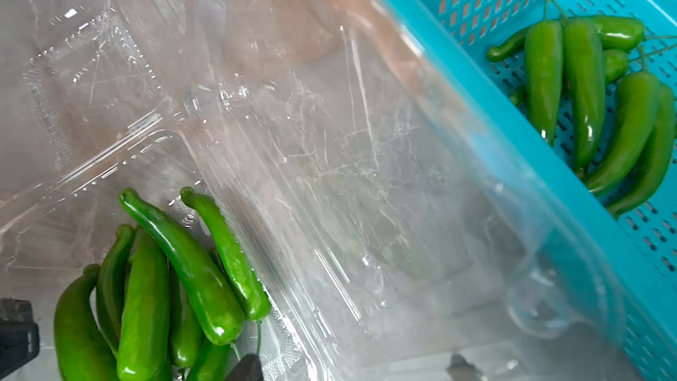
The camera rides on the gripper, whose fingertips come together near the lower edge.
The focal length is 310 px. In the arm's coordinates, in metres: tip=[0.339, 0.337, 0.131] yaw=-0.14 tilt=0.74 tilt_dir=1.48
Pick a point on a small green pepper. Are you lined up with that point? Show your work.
Small green pepper: pixel (142, 342)
Going straight down, the gripper lands at: (362, 328)
Gap right in the picture: about -0.116 m
Gap up in the picture: about -0.002 m
Picture right, in the arm's axes = (cos(yaw), sin(yaw)) = (cos(-0.14), sin(-0.14)) = (0.990, -0.140)
Picture up, in the arm's axes = (-sin(yaw), cos(yaw)) = (0.140, 0.990)
Move = gap right * picture right + gap up * picture up = -0.116 * (0.990, -0.140) + (-0.002) * (0.140, 0.990) = (-0.115, 0.014) m
New position = tip + move = (0.339, 0.337) + (-0.115, 0.014) = (0.224, 0.351) m
Length of the move = sqrt((-0.115)^2 + 0.014^2) = 0.116 m
Lined up (within 0.02 m)? 0.116 >= 0.02, so no
